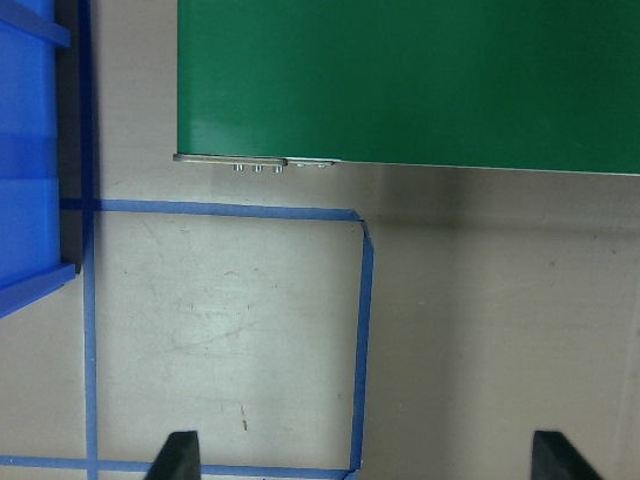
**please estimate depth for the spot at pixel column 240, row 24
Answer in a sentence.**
The camera's distance to the spot at pixel column 240, row 24 comes out to 14.7 inches.

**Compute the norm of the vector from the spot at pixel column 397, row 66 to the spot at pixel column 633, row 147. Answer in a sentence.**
The distance of the spot at pixel column 397, row 66 from the spot at pixel column 633, row 147 is about 7.0 inches.

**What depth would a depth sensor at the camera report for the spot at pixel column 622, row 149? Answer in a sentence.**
The camera depth at the spot at pixel column 622, row 149 is 15.1 inches.

